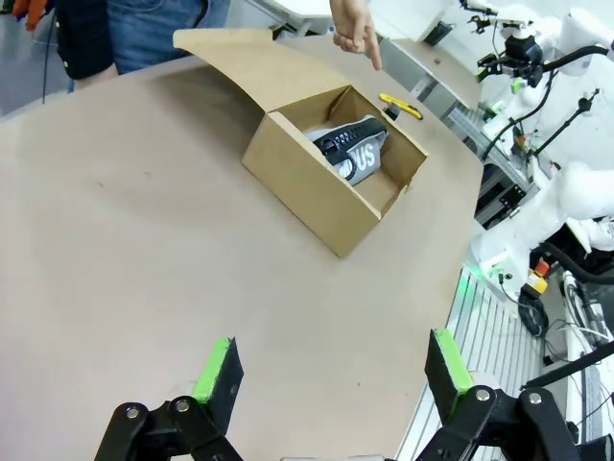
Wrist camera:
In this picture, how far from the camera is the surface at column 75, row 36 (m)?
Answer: Approximately 0.407 meters.
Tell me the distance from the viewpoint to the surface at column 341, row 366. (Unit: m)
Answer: Approximately 0.354 meters.
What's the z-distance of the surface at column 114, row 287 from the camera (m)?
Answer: Approximately 0.282 meters.
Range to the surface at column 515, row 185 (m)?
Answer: Approximately 1.691 meters.
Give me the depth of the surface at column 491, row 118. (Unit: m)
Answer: Approximately 1.803 meters.
